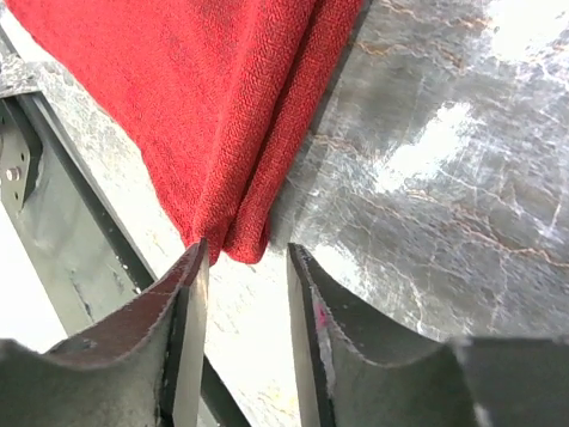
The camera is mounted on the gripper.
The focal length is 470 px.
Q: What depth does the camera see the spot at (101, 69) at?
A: 0.234 meters.
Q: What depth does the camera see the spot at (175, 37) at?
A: 0.186 meters.
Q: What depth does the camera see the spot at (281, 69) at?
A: 0.132 meters.
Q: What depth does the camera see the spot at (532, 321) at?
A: 0.122 meters.
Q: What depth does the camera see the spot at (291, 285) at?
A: 0.138 meters.
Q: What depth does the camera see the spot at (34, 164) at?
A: 0.315 meters.
